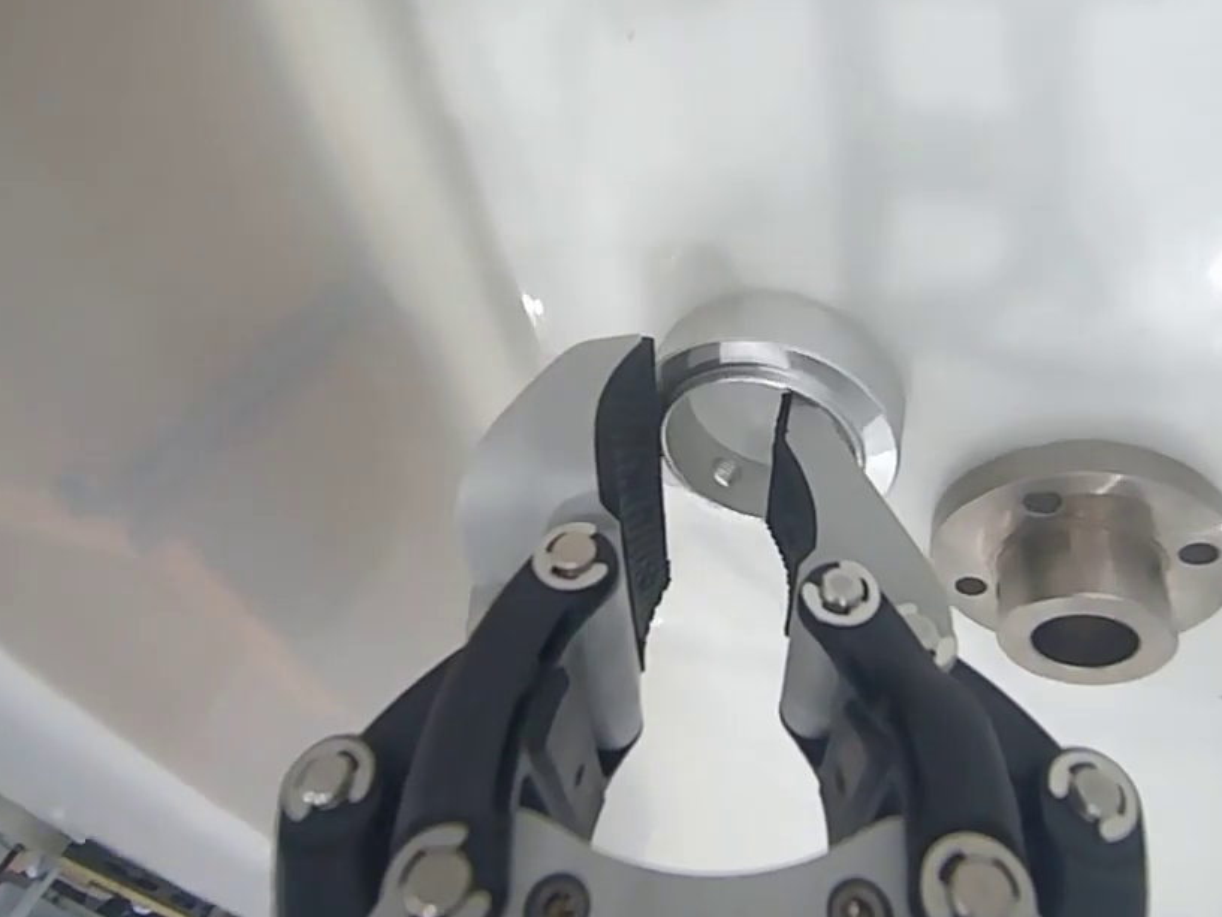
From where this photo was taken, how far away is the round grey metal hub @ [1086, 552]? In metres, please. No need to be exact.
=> 0.12 metres
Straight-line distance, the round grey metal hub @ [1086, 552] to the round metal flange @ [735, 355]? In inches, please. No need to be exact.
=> 3 inches
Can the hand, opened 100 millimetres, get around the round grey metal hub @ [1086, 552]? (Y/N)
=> Y
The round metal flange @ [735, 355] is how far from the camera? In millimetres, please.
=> 123 millimetres
